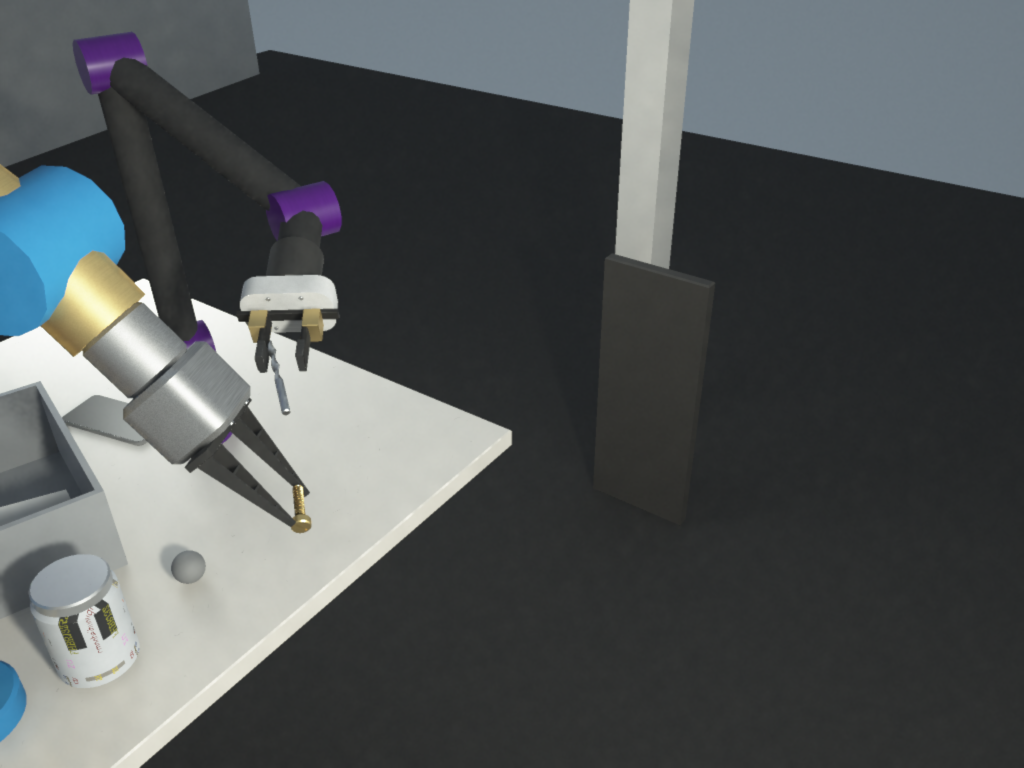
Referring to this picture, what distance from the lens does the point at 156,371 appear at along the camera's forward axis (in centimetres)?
62.1

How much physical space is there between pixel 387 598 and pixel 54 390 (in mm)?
1025

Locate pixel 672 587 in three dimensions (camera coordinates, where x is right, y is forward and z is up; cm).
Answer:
(39.9, 227.6, -50.6)

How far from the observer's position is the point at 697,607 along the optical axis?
222.1 centimetres

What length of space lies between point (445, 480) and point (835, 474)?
1701 mm

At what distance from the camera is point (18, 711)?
955mm

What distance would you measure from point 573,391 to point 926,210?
7.393 ft

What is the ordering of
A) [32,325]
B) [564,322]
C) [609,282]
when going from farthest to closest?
[564,322] > [609,282] > [32,325]

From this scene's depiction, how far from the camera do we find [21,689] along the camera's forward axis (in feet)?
3.18

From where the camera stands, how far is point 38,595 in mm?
941

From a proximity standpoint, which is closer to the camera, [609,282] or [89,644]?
[89,644]

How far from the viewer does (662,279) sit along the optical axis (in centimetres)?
212.7

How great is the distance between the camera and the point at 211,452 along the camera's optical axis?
62.2cm

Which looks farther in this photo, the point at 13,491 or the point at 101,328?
the point at 13,491

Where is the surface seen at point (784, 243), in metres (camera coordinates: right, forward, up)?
(1.172, 3.938, 0.604)

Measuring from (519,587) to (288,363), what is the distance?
0.99 m

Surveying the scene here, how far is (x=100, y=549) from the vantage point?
44.08 inches

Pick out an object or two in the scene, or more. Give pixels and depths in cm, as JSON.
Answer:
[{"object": "phone", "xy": [103, 419], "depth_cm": 140.1}, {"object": "ball", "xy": [188, 567], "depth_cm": 110.1}]
